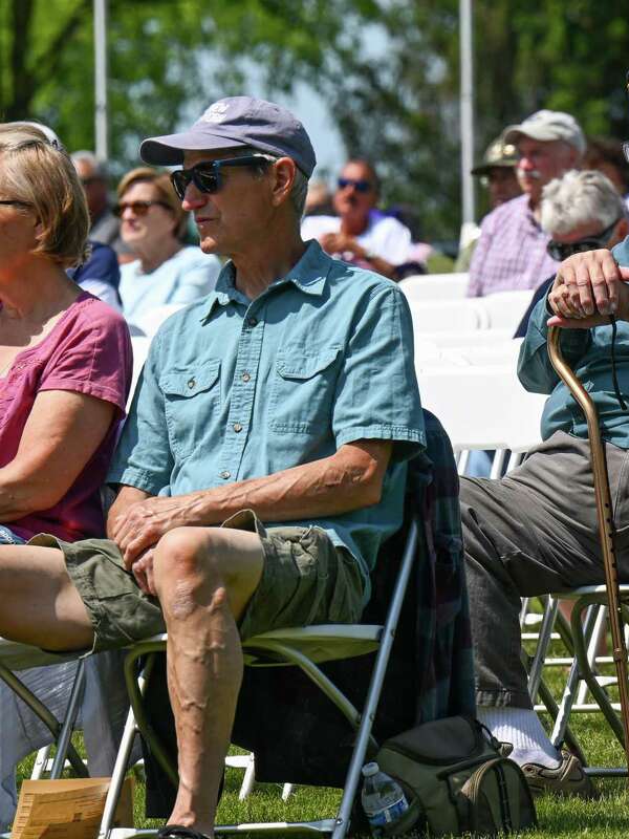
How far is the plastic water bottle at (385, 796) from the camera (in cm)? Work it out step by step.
Opposite edges: (366, 763), (395, 834)
Actual size ~ 17.0 cm
Apparent size = sqrt((395 - 366)**2 + (834 - 763)**2) = 77 px
Focal length ~ 4160 px
Depth = focal length * actual size / apparent size = 4160 * 17.0 / 77 = 918.4 cm
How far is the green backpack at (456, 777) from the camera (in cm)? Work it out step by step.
Opposite edges: (380, 770), (521, 770)
Actual size ~ 31.7 cm
Apparent size = 521 - 380 = 141 px
Depth = focal length * actual size / apparent size = 4160 * 31.7 / 141 = 935.3 cm
